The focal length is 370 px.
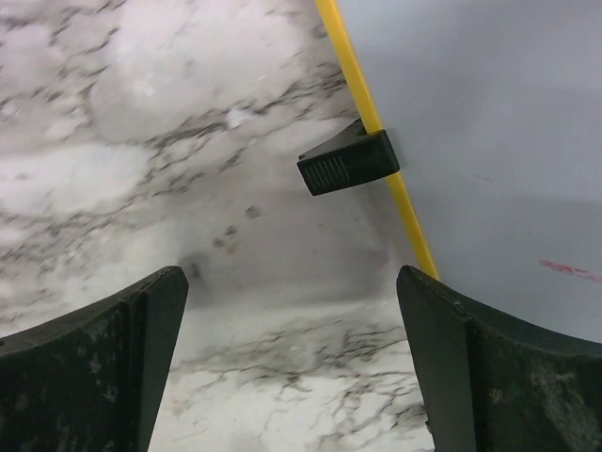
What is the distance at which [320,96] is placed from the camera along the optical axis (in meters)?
0.138

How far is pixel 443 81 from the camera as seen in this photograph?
0.448 feet

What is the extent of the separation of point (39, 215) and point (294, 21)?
121 mm

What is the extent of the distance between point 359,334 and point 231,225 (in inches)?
3.16

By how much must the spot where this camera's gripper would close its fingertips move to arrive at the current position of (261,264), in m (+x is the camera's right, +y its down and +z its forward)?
(-0.012, -0.004, 0.009)

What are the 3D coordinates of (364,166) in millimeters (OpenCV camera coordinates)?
(21, -22, 128)

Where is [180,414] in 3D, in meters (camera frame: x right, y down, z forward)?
(-0.061, 0.092, 0.180)

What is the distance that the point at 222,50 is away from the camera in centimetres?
13.0

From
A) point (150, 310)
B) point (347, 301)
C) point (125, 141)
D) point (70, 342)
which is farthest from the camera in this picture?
point (347, 301)

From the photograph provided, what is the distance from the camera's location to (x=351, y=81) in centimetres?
13.3

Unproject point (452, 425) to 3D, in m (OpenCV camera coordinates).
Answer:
(0.039, 0.051, 0.095)

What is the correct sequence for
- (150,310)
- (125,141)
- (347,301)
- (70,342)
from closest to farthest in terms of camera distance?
1. (70,342)
2. (150,310)
3. (125,141)
4. (347,301)

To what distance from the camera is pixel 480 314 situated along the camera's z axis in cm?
9.2

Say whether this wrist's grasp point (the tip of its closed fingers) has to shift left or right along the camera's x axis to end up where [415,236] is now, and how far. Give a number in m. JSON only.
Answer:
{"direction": "right", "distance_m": 0.052}

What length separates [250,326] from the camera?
0.168m

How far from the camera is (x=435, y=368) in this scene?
107 millimetres

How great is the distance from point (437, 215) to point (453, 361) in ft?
0.237

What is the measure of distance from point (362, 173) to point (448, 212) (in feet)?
0.152

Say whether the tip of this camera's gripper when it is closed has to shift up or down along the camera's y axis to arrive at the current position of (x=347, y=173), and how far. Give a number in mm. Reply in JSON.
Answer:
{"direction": "up", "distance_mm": 39}

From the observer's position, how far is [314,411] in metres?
0.189

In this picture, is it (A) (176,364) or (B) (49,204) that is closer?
(B) (49,204)

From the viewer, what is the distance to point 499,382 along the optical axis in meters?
0.072

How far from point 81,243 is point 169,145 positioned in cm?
5.5

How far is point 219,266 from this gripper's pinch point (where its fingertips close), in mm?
31

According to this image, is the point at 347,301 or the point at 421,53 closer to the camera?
the point at 421,53

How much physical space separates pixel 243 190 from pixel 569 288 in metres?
0.148

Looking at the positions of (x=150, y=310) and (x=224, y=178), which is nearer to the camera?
(x=150, y=310)
